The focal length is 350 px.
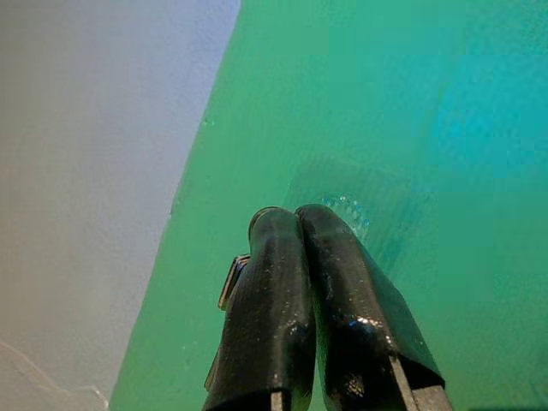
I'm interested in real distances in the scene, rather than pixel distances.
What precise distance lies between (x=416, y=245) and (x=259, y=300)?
0.302ft

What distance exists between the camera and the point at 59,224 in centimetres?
29.6

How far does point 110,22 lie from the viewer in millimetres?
279

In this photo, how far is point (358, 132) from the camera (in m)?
0.150

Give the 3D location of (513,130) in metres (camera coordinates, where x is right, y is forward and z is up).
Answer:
(0.083, 0.119, 0.024)

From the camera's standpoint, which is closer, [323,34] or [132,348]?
[323,34]

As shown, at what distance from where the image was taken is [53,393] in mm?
277

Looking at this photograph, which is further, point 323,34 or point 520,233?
point 323,34

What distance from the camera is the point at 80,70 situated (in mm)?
299

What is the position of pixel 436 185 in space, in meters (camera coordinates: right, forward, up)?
(0.062, 0.131, 0.006)

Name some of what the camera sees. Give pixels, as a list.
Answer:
- keys (229, 282)

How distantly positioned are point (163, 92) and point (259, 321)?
0.209 metres

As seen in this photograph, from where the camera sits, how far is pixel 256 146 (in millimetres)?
180

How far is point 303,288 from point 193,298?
0.483ft

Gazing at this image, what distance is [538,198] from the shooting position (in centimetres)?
11.4

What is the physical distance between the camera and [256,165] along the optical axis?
0.179 metres

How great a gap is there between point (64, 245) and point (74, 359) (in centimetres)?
9.0

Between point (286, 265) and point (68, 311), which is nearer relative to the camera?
point (286, 265)
